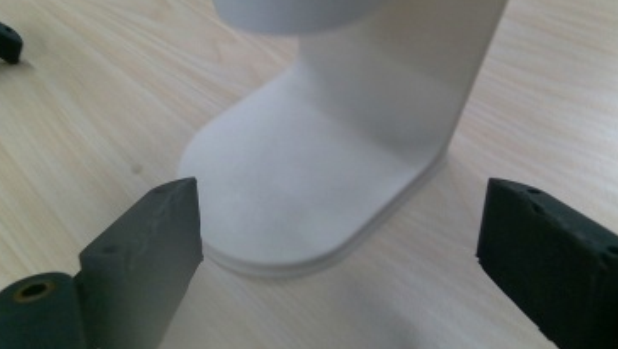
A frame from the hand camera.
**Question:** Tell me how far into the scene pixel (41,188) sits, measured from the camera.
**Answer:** Roughly 19.4 centimetres from the viewpoint.

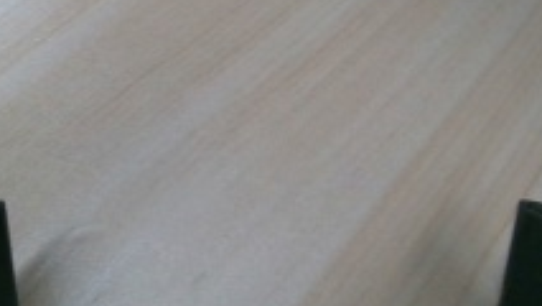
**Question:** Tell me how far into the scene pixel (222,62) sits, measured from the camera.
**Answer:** Roughly 13.3 centimetres from the viewpoint.

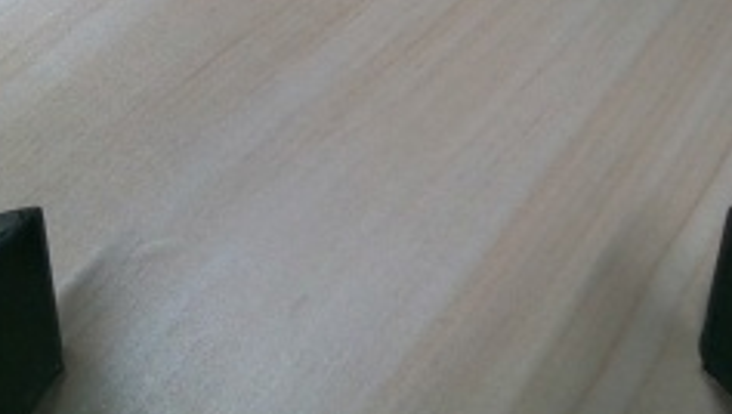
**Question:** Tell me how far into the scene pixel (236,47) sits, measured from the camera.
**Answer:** Roughly 12.4 centimetres from the viewpoint.

